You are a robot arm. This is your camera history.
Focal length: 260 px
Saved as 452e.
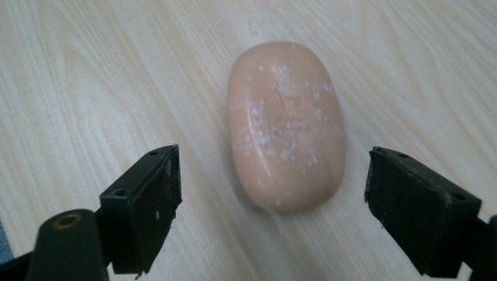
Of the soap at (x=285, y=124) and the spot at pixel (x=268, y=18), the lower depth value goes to the soap at (x=285, y=124).
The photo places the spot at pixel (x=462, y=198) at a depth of 6 cm.
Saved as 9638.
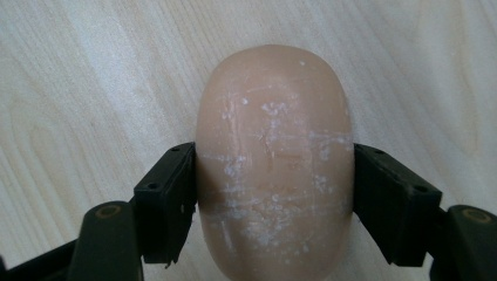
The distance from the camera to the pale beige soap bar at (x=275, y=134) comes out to 7 cm.
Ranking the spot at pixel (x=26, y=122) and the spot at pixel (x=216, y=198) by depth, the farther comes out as the spot at pixel (x=26, y=122).
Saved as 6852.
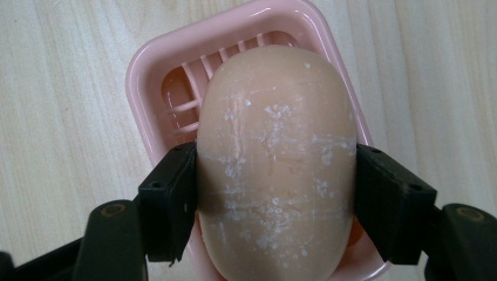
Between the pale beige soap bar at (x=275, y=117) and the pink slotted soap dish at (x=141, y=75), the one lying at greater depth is the pink slotted soap dish.
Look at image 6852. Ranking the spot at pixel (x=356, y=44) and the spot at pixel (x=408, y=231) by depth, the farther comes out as the spot at pixel (x=356, y=44).
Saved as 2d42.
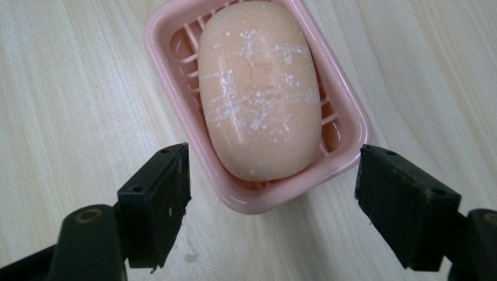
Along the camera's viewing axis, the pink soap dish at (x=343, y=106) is 13 cm out.
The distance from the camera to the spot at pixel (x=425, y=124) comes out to 16 cm.
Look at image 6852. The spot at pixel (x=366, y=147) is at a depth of 9 cm.
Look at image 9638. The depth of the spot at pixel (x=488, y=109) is 11 cm.
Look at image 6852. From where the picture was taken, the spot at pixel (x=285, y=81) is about 7 cm away.
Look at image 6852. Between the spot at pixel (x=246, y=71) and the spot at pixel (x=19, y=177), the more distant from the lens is the spot at pixel (x=19, y=177).
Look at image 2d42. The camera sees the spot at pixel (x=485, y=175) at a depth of 15 cm.
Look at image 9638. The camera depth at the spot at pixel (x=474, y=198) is 11 cm.
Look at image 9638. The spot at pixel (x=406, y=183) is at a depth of 7 cm.
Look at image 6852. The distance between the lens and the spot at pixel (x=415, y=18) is 13 cm.
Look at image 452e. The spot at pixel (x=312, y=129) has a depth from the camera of 12 cm.
